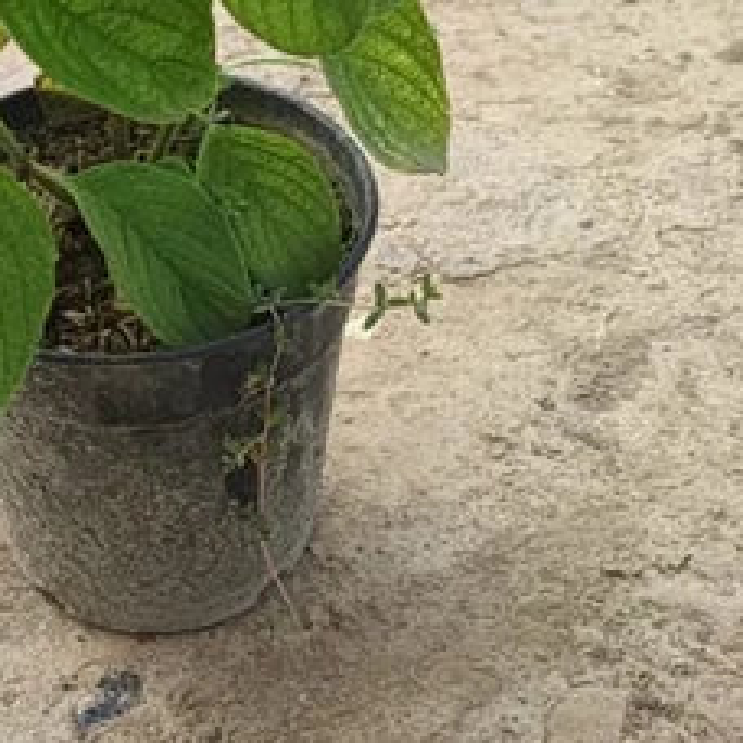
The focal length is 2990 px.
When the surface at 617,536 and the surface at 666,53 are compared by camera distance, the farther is the surface at 666,53.
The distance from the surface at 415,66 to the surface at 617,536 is 1 ft.
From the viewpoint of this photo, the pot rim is 4 ft away.
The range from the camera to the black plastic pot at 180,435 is 4 ft.
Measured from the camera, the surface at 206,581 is 4 ft away.
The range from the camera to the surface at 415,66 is 4 ft.
